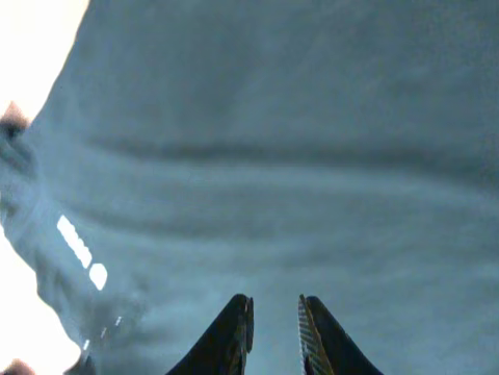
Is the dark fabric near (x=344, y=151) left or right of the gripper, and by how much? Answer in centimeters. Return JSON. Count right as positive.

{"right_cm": 4}

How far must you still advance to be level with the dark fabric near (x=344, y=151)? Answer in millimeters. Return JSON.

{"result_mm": 122}

